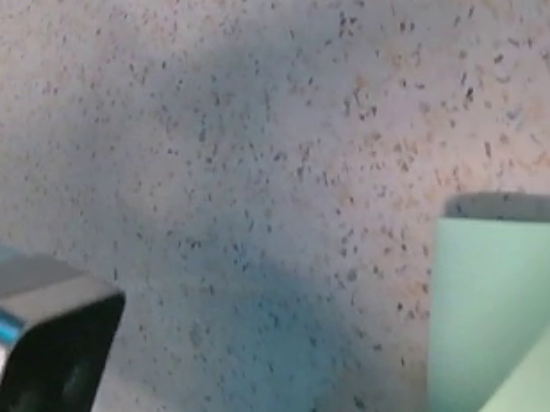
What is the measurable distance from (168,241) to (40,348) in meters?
0.129

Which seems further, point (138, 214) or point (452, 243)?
point (138, 214)

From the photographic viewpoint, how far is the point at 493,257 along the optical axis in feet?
0.517

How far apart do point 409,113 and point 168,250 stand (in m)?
0.125

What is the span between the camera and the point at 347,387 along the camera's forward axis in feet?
0.639

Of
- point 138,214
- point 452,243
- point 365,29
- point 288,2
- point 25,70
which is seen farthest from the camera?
point 25,70

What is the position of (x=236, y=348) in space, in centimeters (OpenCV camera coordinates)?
(-1.3, 4.8, 23.5)

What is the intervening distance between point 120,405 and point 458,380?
0.178 m

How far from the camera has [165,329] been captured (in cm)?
27.1

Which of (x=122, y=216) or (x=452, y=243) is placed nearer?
(x=452, y=243)

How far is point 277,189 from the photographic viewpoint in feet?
0.717

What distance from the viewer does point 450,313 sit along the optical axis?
16.7 centimetres

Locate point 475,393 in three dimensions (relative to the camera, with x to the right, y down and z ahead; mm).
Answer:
(47, 44, 161)

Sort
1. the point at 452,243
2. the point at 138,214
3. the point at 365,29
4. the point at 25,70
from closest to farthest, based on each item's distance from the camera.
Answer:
the point at 452,243 < the point at 365,29 < the point at 138,214 < the point at 25,70

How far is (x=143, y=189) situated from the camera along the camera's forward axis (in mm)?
283

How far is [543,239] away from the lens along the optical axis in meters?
0.148

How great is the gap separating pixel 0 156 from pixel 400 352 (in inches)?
12.10

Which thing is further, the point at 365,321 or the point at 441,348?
the point at 365,321

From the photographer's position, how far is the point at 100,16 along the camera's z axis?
0.312 metres

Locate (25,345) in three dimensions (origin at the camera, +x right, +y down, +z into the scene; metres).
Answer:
(-0.047, 0.026, 0.135)

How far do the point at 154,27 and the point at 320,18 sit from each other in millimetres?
96

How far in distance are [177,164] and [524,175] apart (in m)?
0.145

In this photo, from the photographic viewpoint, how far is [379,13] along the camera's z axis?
0.606 feet
